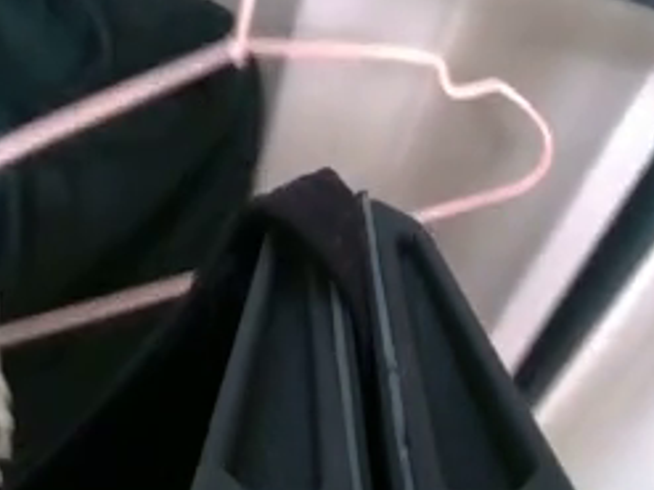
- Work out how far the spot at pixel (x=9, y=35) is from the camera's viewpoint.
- 46.5 cm
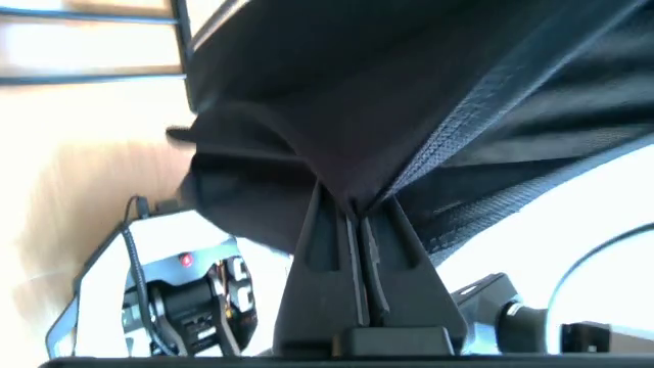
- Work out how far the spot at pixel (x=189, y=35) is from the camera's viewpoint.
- 105.8 cm
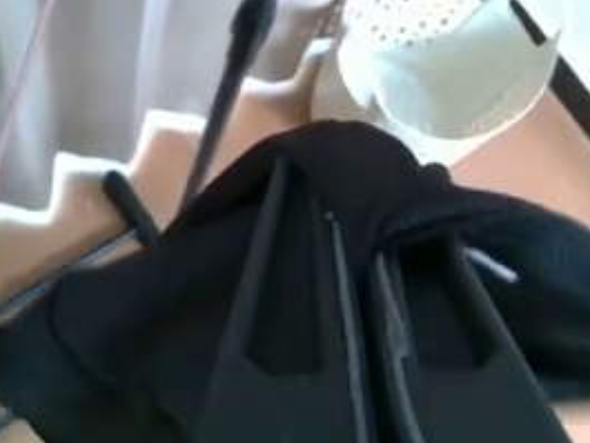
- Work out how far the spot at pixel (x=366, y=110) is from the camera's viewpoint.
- 124.4 cm
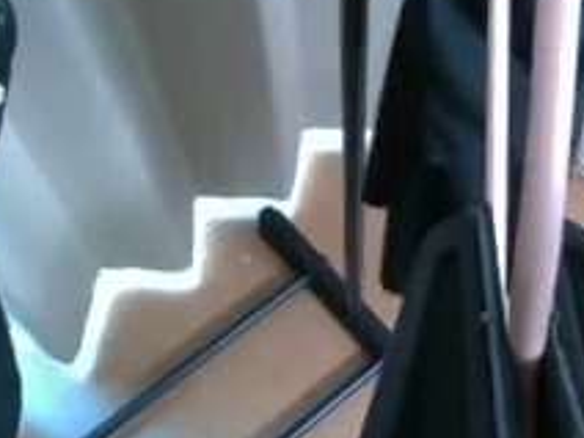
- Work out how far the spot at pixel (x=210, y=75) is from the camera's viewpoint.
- 107.9 cm
